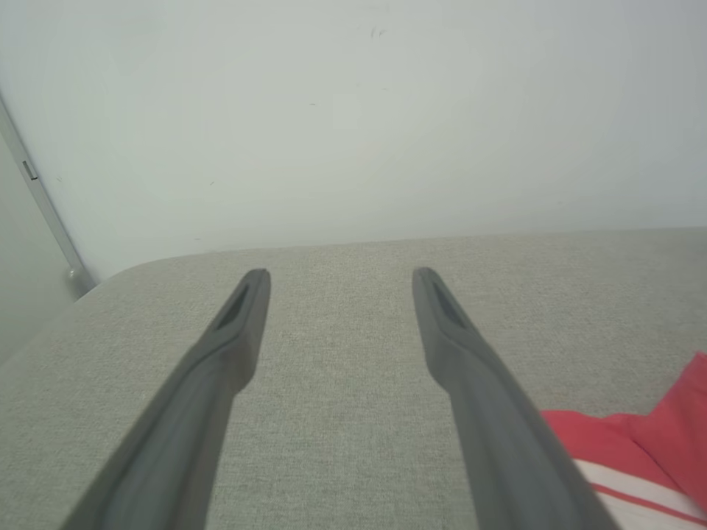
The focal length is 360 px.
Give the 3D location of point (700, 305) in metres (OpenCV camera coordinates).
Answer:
(0.296, 0.035, 0.294)

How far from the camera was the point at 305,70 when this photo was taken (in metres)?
0.559

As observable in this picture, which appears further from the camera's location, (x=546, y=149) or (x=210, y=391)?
(x=546, y=149)

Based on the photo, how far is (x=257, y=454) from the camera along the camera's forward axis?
22.7 cm

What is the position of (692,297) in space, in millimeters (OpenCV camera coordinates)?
(300, 29, 307)

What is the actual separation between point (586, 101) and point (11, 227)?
1.023 metres

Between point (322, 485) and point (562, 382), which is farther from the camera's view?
point (562, 382)

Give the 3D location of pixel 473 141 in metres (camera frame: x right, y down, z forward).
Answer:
(0.200, -0.206, 0.591)

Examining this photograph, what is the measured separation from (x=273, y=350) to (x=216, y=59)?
0.499 metres

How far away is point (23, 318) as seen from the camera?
0.671 meters

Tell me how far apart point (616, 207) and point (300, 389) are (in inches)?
25.84

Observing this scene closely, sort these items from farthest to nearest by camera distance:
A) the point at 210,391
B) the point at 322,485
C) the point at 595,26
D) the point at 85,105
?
the point at 85,105 > the point at 595,26 > the point at 322,485 > the point at 210,391

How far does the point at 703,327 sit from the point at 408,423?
25.0cm

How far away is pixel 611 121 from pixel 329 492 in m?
0.663

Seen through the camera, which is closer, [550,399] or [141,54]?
[550,399]

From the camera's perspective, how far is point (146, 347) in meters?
0.331

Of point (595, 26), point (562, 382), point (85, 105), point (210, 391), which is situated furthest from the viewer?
point (85, 105)

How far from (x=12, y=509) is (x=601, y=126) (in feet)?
2.627

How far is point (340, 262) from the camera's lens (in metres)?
0.437

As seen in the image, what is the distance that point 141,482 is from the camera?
5.4cm

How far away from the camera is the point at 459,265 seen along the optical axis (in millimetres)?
398

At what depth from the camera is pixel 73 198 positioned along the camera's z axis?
71.6 cm

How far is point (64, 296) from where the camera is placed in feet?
2.486
